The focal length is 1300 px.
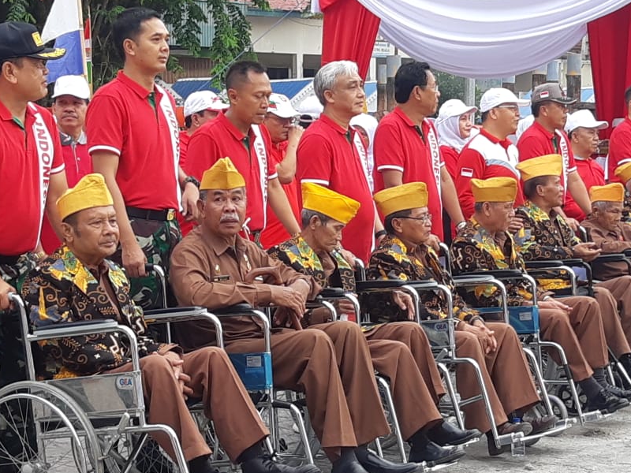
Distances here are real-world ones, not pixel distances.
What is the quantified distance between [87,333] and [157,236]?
1.13 m

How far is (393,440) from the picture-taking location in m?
5.80

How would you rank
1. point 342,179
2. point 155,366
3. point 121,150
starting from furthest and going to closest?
point 342,179
point 121,150
point 155,366

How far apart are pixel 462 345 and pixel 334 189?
111 cm

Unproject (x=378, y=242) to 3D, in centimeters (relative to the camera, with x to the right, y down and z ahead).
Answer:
(31, 3, 641)

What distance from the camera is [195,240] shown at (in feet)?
16.4

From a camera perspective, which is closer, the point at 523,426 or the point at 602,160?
the point at 523,426

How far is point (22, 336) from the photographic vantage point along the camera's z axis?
14.5 ft

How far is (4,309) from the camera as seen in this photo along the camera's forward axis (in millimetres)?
4333

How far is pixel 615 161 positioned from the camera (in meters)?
9.02

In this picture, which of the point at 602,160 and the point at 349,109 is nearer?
the point at 349,109

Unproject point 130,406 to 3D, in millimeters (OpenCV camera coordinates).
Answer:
(-594, 546, 4174)

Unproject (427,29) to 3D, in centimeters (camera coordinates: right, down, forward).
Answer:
(85, -158, 992)

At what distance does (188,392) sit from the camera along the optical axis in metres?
4.36

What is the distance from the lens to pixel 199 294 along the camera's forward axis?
4797 mm

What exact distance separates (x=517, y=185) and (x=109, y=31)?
12.2 metres

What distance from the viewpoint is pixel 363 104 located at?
637cm

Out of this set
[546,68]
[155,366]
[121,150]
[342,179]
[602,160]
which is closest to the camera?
[155,366]

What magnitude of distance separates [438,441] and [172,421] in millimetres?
1412

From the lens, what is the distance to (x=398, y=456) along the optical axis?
18.9ft

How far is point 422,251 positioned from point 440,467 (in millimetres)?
1155

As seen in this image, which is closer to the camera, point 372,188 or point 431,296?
point 431,296

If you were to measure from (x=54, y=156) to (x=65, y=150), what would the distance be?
6.98 feet
